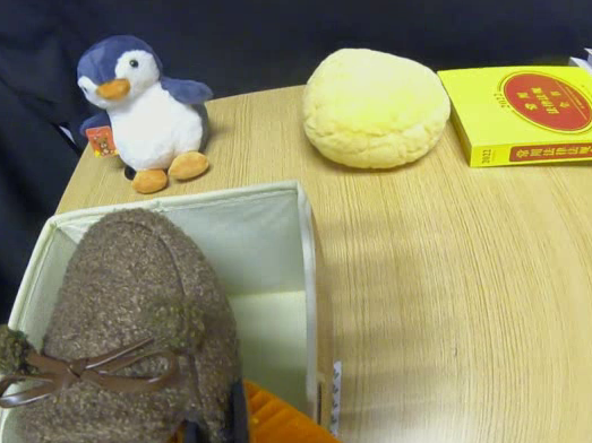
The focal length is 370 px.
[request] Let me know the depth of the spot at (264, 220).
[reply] 23.6 centimeters.
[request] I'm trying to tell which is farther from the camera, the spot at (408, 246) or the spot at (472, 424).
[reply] The spot at (408, 246).
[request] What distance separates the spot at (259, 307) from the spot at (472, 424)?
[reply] 23.3 centimeters.
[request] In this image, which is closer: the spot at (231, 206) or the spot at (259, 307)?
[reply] The spot at (231, 206).
